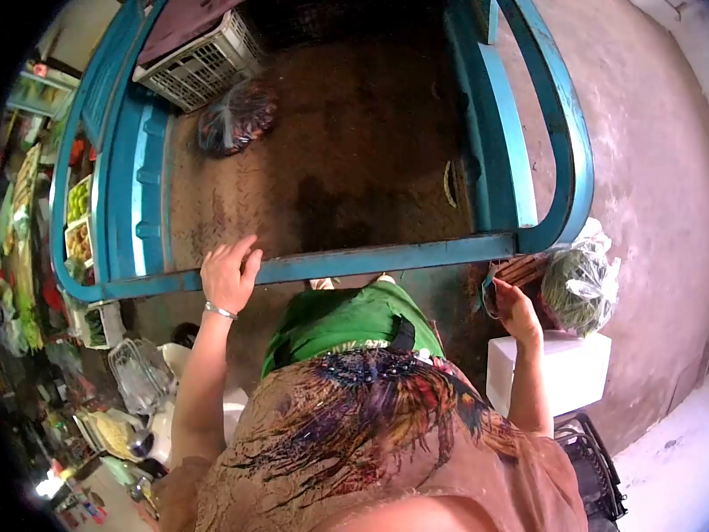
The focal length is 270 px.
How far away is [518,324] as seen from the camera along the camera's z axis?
18.02 inches

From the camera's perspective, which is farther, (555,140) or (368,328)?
(368,328)

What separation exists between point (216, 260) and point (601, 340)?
52.98 inches

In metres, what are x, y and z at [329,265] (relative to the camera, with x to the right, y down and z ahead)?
(-0.038, 0.000, 0.409)

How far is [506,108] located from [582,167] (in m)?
0.208

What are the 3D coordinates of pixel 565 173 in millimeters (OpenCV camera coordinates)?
(227, -103, 219)

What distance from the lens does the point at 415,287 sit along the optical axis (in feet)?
4.256

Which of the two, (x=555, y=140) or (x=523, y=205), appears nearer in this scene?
(x=555, y=140)

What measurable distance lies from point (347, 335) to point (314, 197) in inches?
19.16

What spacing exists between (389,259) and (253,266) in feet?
0.679

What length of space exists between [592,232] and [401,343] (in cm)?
122.0

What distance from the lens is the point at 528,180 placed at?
349 millimetres

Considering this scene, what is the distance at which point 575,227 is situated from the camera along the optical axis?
24.1cm

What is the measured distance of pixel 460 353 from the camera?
1221mm

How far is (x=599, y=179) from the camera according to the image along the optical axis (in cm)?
95.8

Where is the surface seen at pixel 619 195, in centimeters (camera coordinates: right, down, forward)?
(138.0, -38.6, 88.3)

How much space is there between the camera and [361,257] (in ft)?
1.340

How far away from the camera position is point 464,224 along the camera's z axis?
656 millimetres

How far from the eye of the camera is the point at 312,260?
41.0 cm

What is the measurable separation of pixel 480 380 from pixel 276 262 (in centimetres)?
120.3
